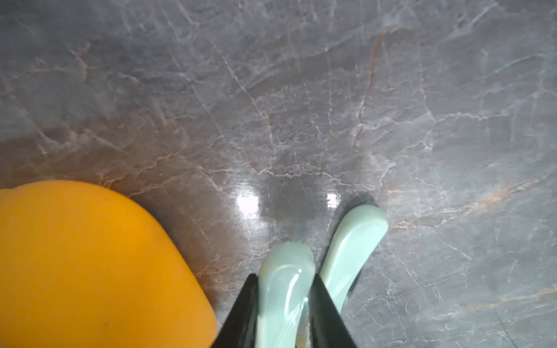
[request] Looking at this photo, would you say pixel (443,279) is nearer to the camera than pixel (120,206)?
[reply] nope
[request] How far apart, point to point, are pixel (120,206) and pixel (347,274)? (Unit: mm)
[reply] Around 120mm.
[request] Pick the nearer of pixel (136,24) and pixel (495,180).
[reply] Pixel (136,24) is closest.
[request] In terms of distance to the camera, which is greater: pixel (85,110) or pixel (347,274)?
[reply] Pixel (347,274) is further.
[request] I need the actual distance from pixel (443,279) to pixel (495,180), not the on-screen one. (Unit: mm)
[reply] Roughly 73mm.
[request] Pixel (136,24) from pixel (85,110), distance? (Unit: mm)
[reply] Looks like 40mm.
